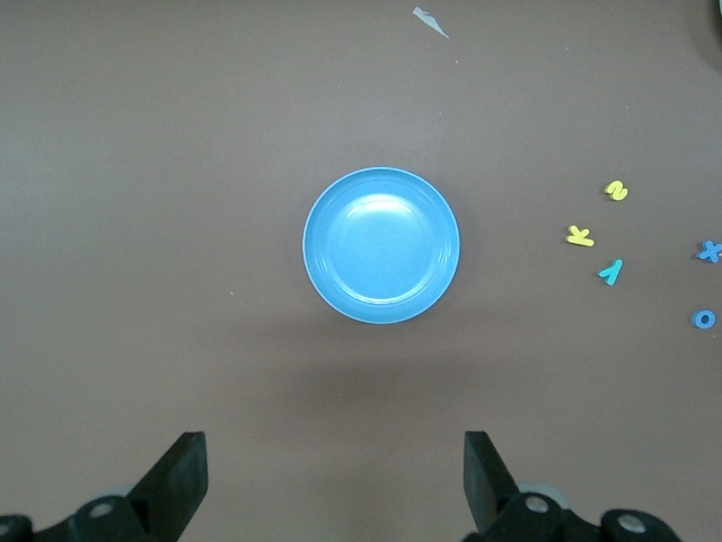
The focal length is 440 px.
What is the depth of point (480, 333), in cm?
58.5
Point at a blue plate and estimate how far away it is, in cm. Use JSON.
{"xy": [381, 232], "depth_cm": 56.6}
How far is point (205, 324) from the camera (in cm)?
59.9
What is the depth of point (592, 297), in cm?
57.3
